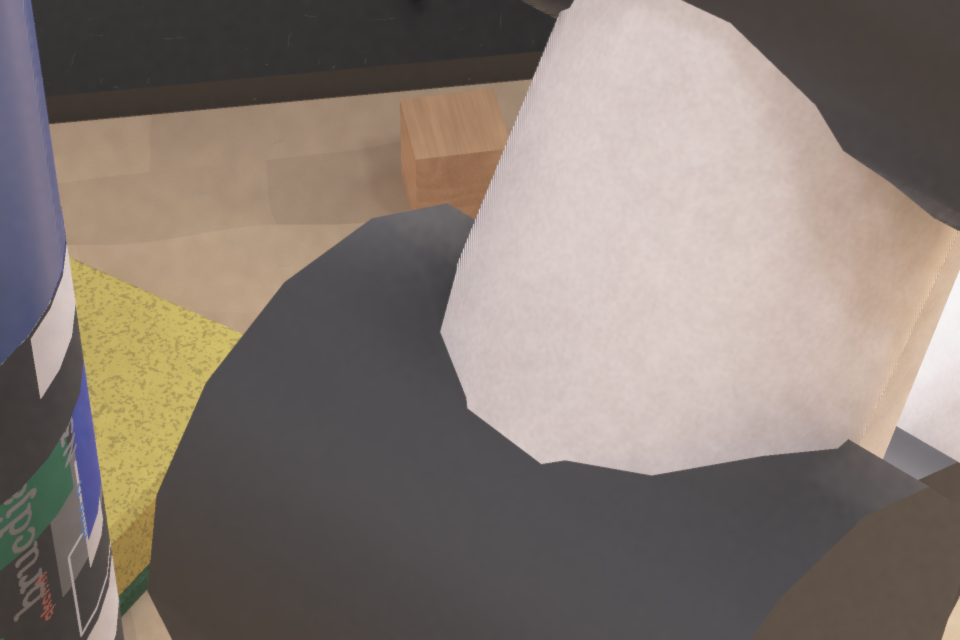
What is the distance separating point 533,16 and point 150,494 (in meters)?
0.209

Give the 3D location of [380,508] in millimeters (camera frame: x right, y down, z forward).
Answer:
(-12, 23, 313)

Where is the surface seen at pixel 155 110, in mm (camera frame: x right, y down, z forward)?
(-86, -55, 676)

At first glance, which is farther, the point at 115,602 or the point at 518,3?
the point at 518,3

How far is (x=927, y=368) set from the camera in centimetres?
44.9

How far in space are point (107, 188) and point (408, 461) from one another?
0.355 meters

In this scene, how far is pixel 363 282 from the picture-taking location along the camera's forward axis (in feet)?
1.085

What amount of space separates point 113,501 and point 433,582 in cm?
24.3

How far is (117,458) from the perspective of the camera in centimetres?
55.0

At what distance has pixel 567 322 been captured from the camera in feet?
1.005

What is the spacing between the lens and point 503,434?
0.312 m

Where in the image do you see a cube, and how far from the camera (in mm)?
[451, 148], 630 mm

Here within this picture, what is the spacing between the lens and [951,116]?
27.6 centimetres

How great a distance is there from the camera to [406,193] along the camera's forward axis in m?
0.654

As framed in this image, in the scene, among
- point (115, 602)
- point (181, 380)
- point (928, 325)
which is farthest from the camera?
point (181, 380)

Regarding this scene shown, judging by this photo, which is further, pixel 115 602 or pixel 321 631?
pixel 115 602

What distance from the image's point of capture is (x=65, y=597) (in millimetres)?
433

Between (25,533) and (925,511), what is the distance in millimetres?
160
